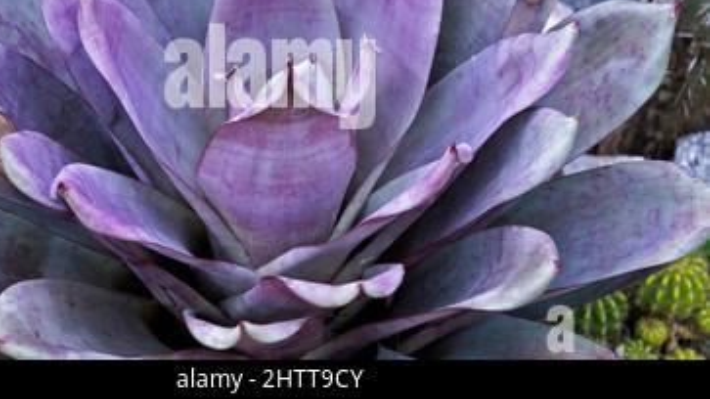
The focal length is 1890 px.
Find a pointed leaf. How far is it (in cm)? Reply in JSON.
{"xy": [484, 96], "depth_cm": 123.6}
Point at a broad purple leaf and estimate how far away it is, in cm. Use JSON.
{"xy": [396, 28], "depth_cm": 125.5}
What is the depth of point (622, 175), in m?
1.28
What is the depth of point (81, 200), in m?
1.14
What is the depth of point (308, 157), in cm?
116.2
